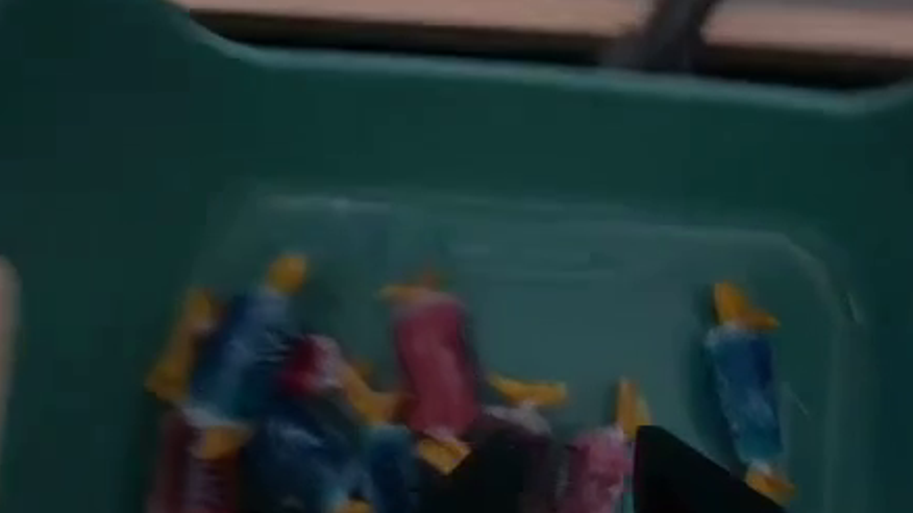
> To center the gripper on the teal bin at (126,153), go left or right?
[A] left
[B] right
[A] left
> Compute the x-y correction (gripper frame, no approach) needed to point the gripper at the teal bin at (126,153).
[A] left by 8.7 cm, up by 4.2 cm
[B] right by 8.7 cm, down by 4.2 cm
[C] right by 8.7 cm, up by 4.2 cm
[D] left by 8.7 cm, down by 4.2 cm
[A] left by 8.7 cm, up by 4.2 cm
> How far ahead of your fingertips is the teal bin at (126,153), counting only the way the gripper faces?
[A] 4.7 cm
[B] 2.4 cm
[A] 4.7 cm
